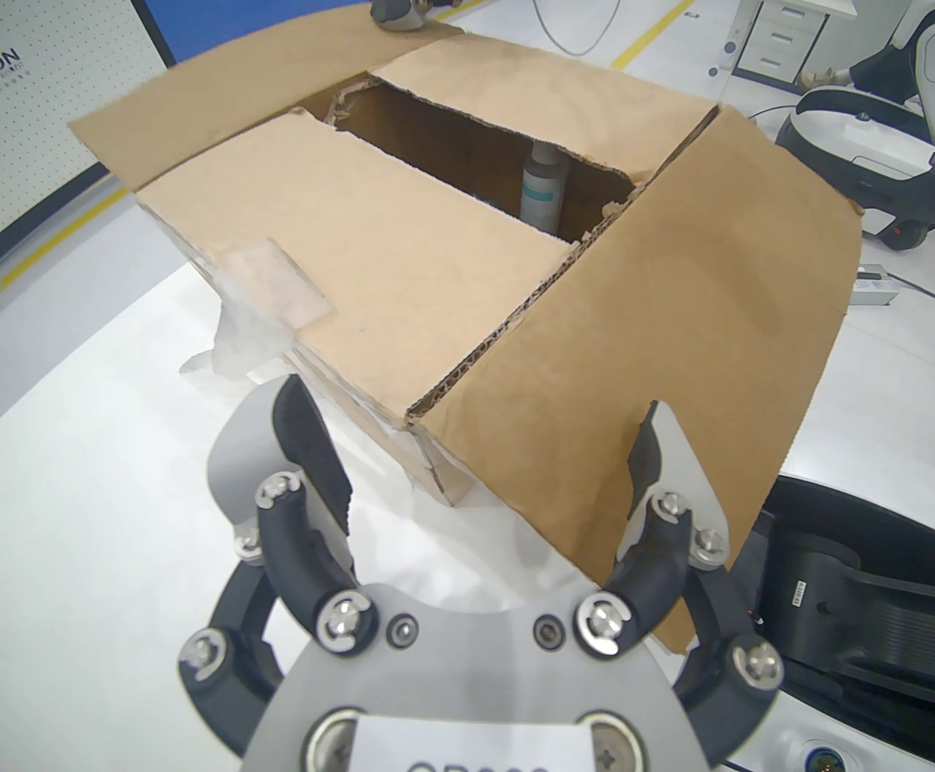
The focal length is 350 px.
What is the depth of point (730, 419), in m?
0.134
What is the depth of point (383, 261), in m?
0.160
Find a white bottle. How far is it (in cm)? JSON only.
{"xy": [543, 191], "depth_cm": 29.8}
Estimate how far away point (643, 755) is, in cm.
4.7
